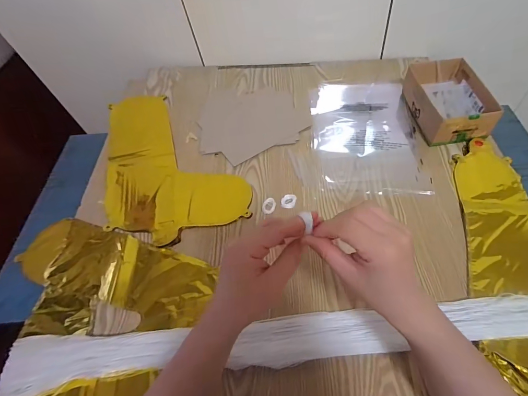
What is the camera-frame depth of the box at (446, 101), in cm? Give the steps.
Opposite edges: (406, 105), (501, 106)
Actual size parallel to the image plane ~ 19.6 cm
Size in pixels = sqrt((501 - 406)**2 + (106 - 105)**2) = 95 px
Focal length ~ 300 px
Depth = focal length * actual size / size in pixels = 300 * 19.6 / 95 = 61.9 cm
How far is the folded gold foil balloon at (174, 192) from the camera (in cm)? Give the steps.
Opposite edges: (162, 96), (162, 247)
Actual size parallel to the image plane ~ 29.5 cm
Size in pixels = 247 - 96 = 151 px
Depth = focal length * actual size / size in pixels = 300 * 29.5 / 151 = 58.6 cm
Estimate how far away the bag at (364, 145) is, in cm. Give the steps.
Opposite edges: (319, 87), (433, 193)
Actual size parallel to the image plane ~ 32.2 cm
Size in pixels = sqrt((433 - 319)**2 + (193 - 87)**2) = 156 px
Depth = focal length * actual size / size in pixels = 300 * 32.2 / 156 = 61.9 cm
